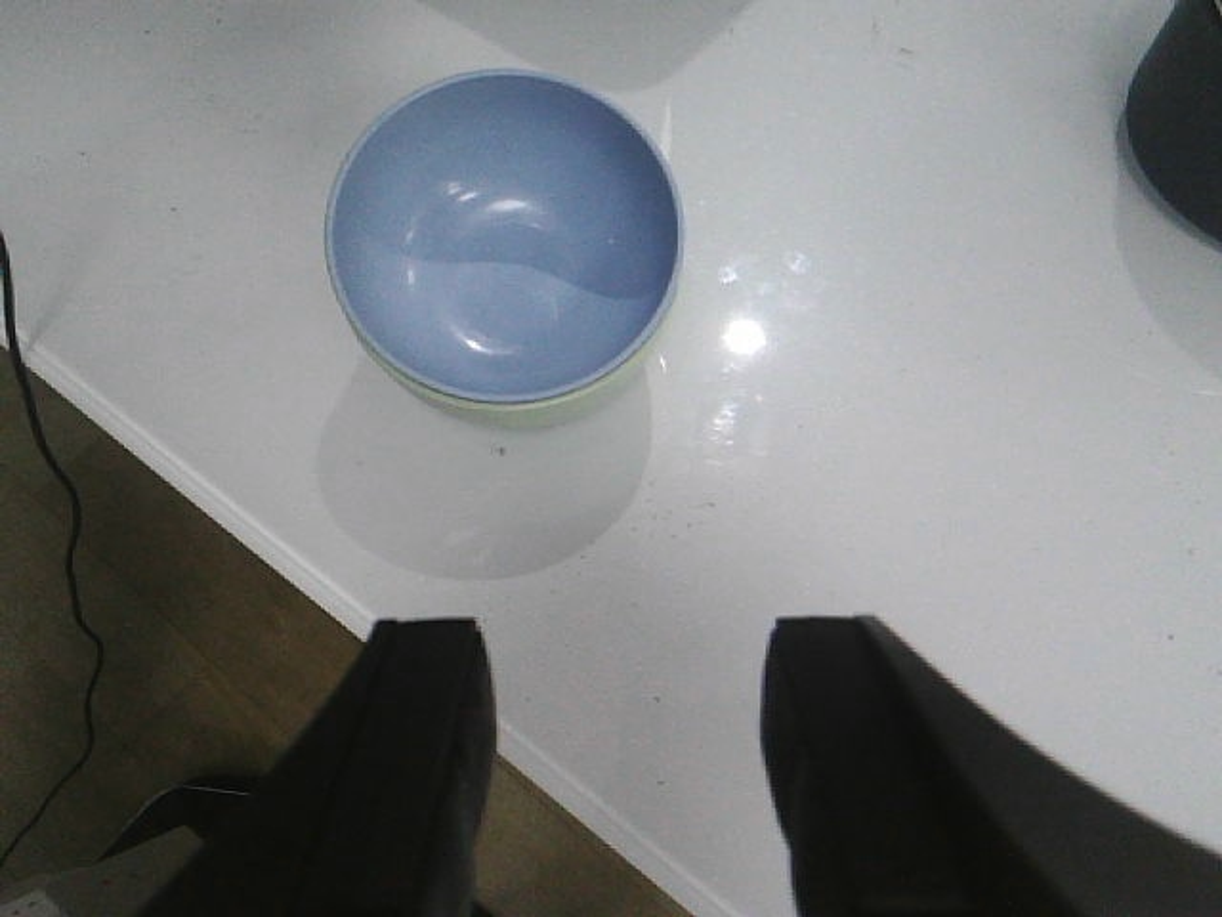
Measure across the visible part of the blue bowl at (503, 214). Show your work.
True size ≈ 13.4 cm
Edge pixels: (327, 237), (678, 237)
Apparent size = 678 - 327 = 351 px
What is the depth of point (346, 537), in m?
0.385
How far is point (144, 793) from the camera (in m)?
1.043
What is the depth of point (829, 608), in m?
0.371
